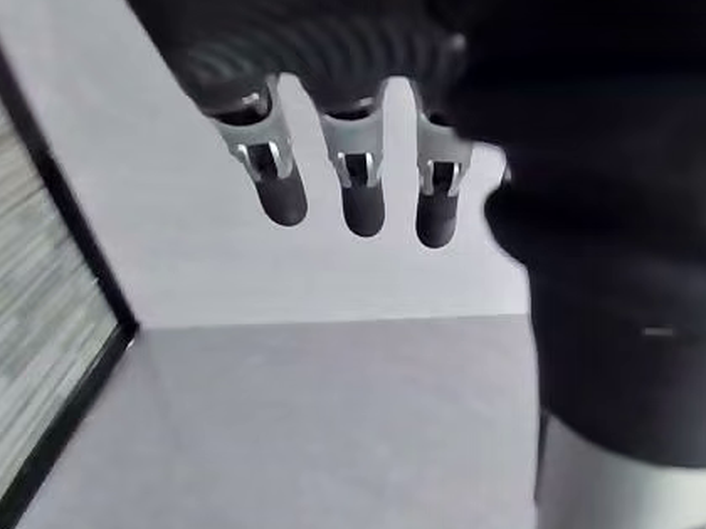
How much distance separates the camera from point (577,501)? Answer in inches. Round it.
3 inches
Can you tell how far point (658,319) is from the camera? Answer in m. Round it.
0.06 meters
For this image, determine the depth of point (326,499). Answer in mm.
676 millimeters
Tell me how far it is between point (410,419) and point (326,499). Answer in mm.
181 millimeters
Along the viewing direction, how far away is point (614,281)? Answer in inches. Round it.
2 inches
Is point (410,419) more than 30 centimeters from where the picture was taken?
yes
